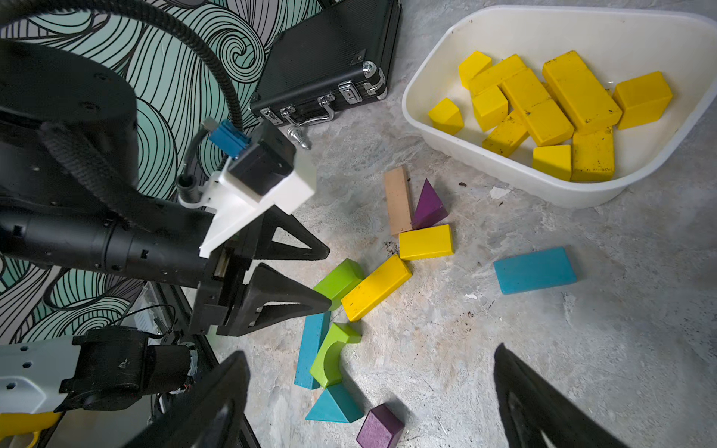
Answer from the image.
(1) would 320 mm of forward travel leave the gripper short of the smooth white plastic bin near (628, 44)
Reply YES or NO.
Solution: NO
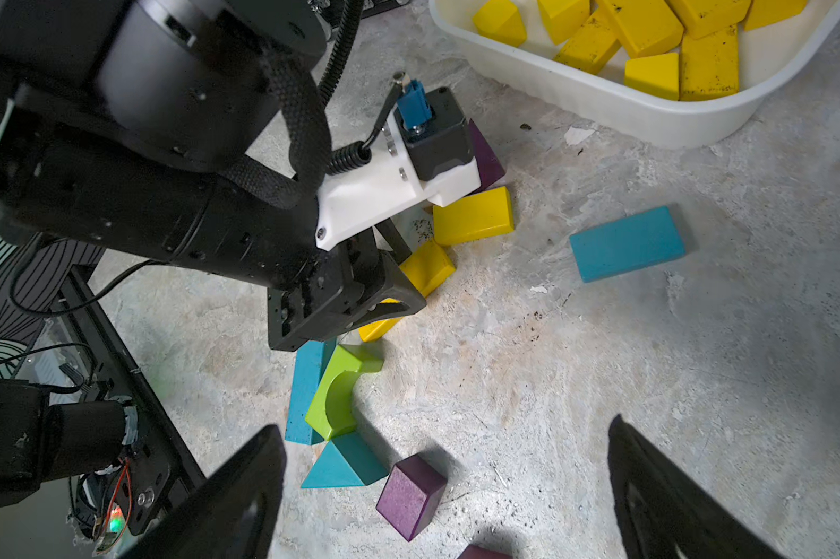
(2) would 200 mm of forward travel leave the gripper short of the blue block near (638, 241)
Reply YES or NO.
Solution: NO
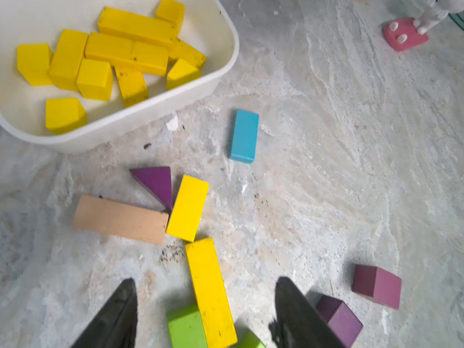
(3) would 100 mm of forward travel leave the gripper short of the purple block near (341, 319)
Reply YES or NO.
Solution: NO
